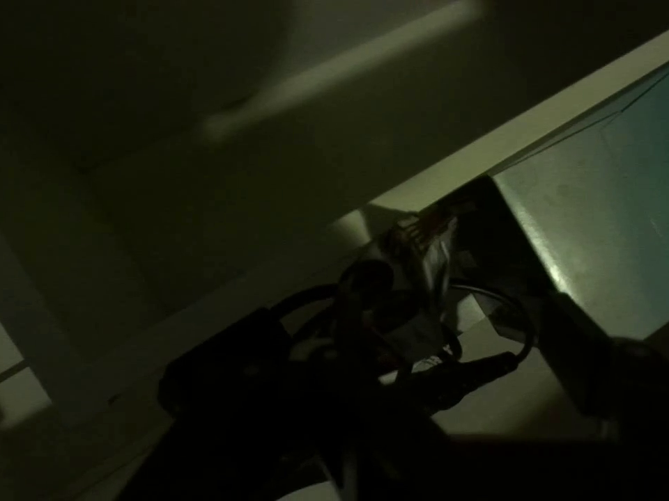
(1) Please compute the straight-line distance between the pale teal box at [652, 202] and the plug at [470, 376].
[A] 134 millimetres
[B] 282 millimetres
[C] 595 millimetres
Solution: A
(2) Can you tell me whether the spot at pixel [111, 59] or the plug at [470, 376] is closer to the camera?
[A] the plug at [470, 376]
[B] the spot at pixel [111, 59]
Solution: A
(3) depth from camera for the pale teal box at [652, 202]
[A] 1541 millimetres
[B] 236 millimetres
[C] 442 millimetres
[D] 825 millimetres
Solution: B
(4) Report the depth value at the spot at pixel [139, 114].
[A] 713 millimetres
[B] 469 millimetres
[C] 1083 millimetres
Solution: B
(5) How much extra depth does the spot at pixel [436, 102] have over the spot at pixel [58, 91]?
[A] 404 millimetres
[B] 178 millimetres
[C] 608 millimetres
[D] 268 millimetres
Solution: D
